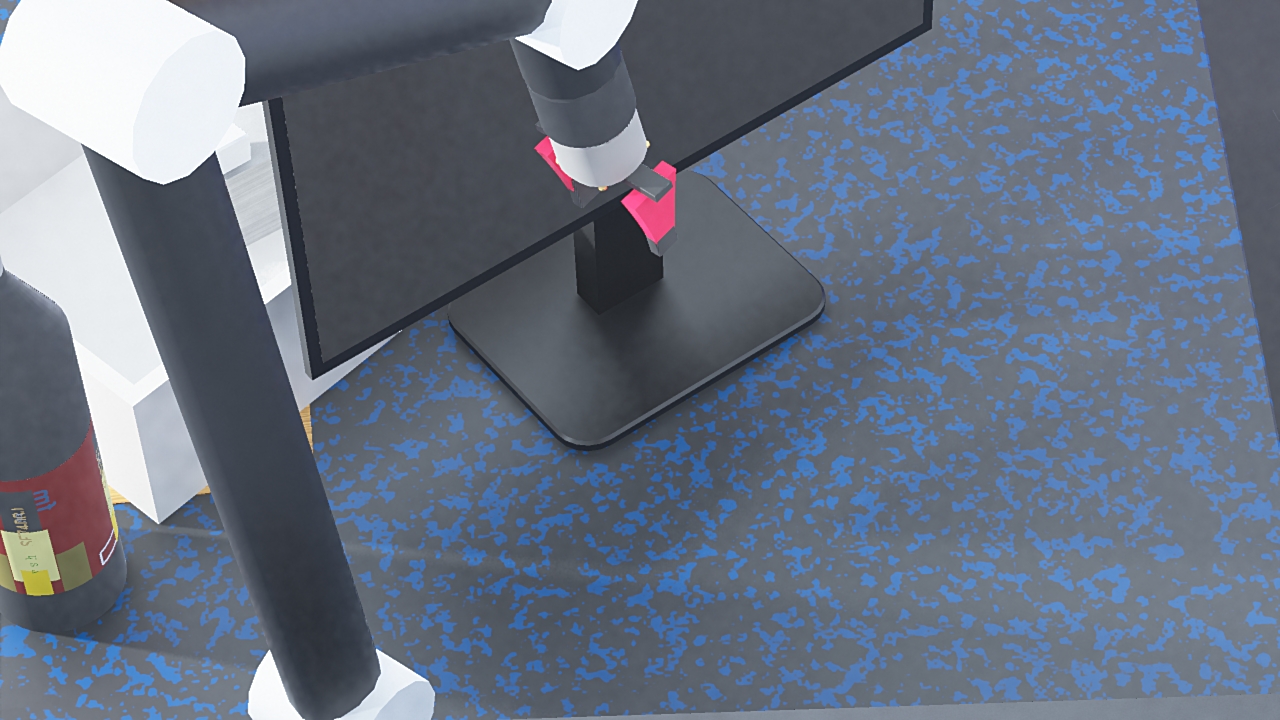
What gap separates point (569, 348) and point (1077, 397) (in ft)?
1.118

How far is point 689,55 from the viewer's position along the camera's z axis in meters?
2.160

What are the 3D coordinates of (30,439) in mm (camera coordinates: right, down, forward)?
(-361, 47, 2008)

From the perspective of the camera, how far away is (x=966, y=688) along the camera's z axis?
6.897ft

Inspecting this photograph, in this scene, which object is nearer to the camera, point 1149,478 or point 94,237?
point 1149,478

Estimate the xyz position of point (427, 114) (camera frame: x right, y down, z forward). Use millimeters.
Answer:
(-128, -147, 2033)

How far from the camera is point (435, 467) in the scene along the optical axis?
7.310 ft

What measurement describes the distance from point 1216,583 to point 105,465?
0.720 metres

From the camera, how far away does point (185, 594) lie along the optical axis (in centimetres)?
216.6

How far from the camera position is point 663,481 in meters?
2.215

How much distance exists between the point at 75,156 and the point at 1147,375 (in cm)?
77.2

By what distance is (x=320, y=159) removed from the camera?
1997mm

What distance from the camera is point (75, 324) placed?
7.588 ft

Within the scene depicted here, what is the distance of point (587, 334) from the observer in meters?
2.286

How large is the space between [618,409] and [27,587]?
405 mm

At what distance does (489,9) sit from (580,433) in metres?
0.565

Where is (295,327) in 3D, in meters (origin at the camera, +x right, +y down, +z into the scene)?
(-0.224, -0.021, 2.204)

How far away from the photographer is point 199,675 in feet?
6.972

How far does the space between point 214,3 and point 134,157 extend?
0.101 metres
